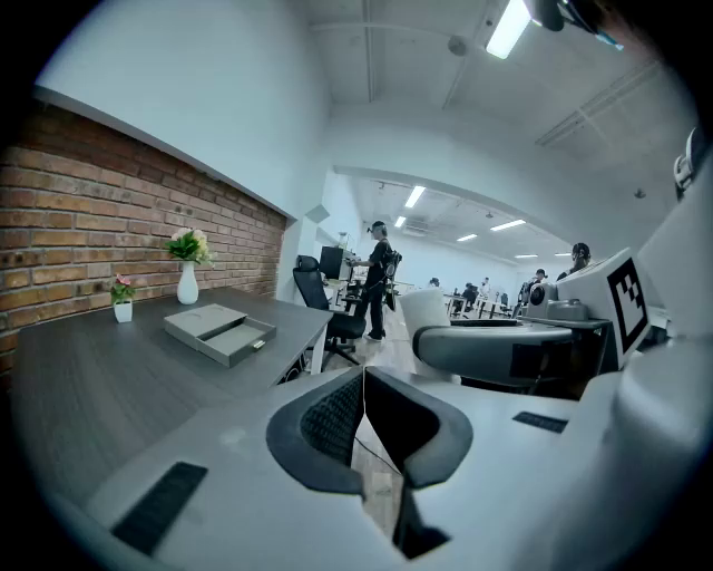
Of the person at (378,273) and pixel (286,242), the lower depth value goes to pixel (286,242).
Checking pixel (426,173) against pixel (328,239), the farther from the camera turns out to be pixel (328,239).
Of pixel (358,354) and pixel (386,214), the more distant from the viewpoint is pixel (386,214).
